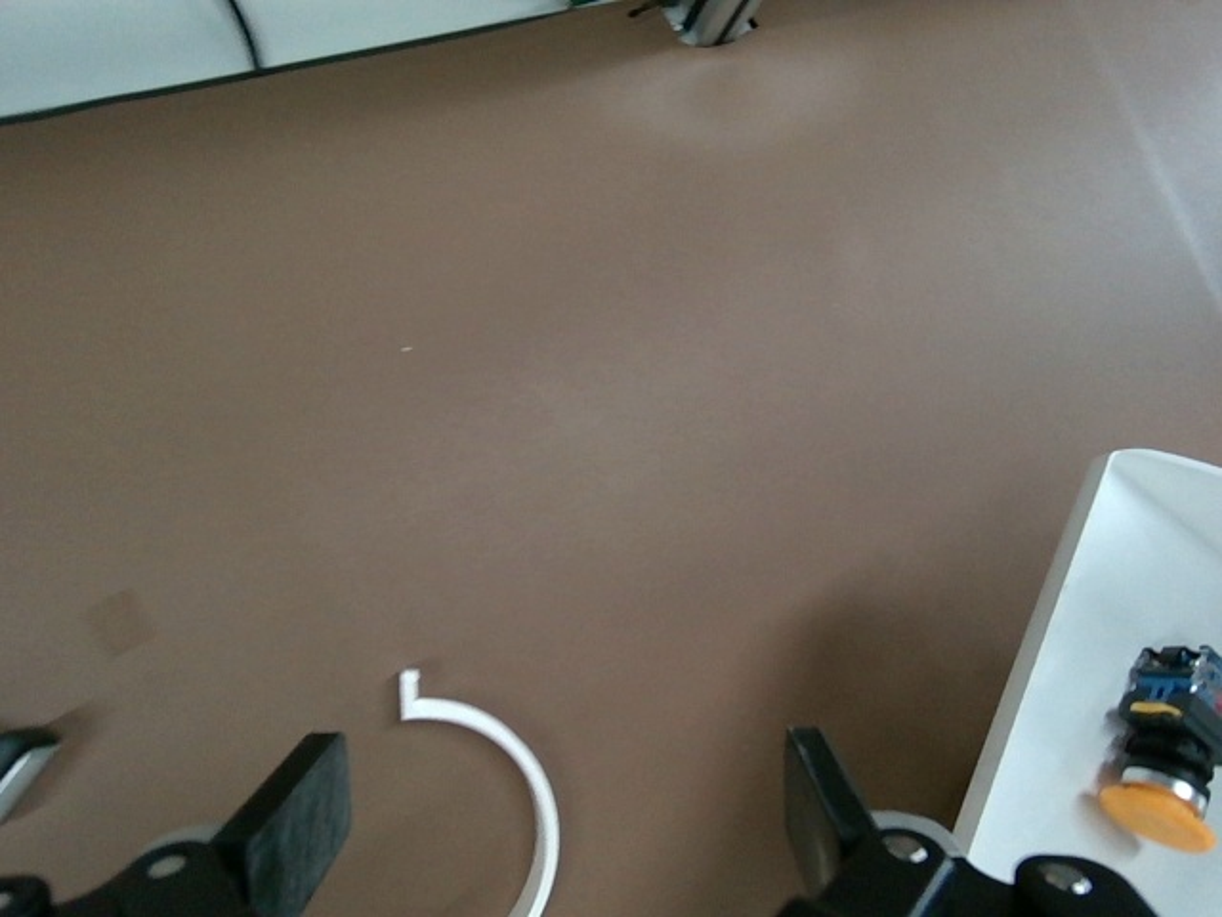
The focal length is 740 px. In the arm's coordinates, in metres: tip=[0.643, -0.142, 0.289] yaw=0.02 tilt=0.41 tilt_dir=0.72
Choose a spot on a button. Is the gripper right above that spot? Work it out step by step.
Button: pixel (1165, 747)
Where the gripper would land: (446, 654)
Gap right in the image ≈ 0.331 m
Gap up in the image ≈ -0.047 m
Image right, in the arm's axes = (cos(yaw), sin(yaw)) = (cos(0.02), sin(0.02)) = (1.000, 0.020)
Image up, in the arm's axes = (-sin(yaw), cos(yaw)) = (-0.020, 1.000)
Move = gap right × image right + gap up × image up = 0.331 × (1.000, 0.020) + (-0.047) × (-0.020, 1.000) = (0.332, -0.040) m
Goal = tip + move = (0.643, -0.142) + (0.332, -0.040) = (0.975, -0.182) m
Length of the move = √(0.332² + (-0.040)²) = 0.334 m
Lined up (within 0.02 m)? 0.334 ≥ 0.02, so no
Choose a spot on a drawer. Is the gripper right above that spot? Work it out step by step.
Drawer: pixel (1089, 690)
Where the gripper would land: (446, 654)
Gap right in the image ≈ 0.308 m
Gap up in the image ≈ -0.020 m
Image right, in the arm's axes = (cos(yaw), sin(yaw)) = (cos(0.02), sin(0.02)) = (1.000, 0.020)
Image up, in the arm's axes = (-sin(yaw), cos(yaw)) = (-0.020, 1.000)
Move = gap right × image right + gap up × image up = 0.308 × (1.000, 0.020) + (-0.020) × (-0.020, 1.000) = (0.308, -0.014) m
Goal = tip + move = (0.643, -0.142) + (0.308, -0.014) = (0.951, -0.156) m
Length of the move = √(0.308² + (-0.014)²) = 0.308 m
Lined up (within 0.02 m)? 0.308 ≥ 0.02, so no
